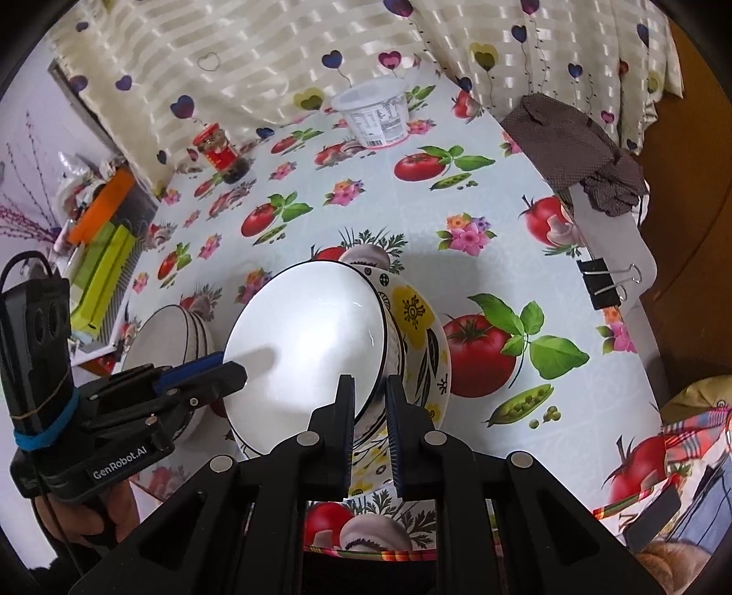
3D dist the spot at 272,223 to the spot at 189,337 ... 8.1 inches
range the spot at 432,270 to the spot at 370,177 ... 7.1 inches
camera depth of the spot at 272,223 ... 14.7 inches
